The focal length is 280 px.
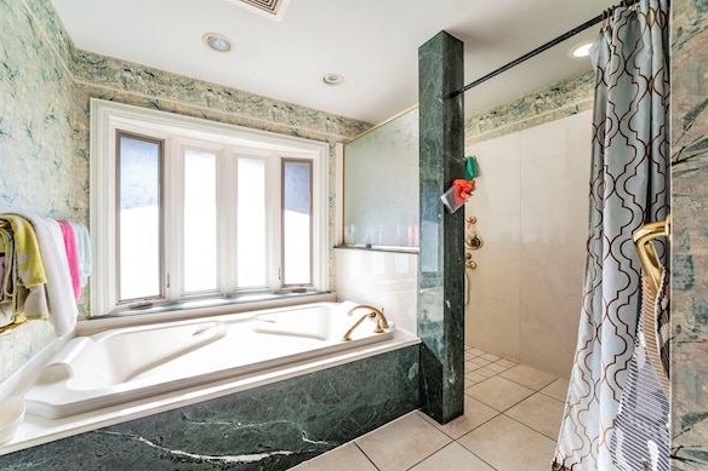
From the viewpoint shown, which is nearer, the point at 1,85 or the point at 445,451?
the point at 1,85

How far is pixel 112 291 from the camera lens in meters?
2.05

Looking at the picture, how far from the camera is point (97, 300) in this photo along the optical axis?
6.48 ft

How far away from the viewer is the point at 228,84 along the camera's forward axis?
2352 mm

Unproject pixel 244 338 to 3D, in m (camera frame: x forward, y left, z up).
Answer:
(2.16, 0.84, -0.79)

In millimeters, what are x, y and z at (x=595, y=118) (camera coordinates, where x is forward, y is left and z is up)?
(1269, -1074, 519)

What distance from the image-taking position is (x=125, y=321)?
79.5 inches

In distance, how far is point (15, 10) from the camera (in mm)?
1260

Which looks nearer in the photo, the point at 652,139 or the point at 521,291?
the point at 652,139

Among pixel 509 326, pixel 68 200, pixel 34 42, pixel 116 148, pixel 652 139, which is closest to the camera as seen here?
pixel 652 139

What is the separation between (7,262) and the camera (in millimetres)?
1088

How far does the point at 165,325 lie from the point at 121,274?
58 centimetres

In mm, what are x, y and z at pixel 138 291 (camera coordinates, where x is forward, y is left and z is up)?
(2294, 1738, -456)

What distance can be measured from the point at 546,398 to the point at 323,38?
2.88 metres

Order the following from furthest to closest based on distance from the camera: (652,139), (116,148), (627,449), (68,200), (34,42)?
(116,148) → (68,200) → (34,42) → (652,139) → (627,449)

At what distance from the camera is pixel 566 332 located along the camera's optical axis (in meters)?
2.22

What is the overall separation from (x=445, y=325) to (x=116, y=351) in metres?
2.10

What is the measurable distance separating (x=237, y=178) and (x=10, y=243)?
175 cm

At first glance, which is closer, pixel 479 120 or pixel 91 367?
pixel 91 367

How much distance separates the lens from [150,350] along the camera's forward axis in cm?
194

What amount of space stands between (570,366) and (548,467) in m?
1.07

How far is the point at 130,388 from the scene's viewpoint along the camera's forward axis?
1.18 metres

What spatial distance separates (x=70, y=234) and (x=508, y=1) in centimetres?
261
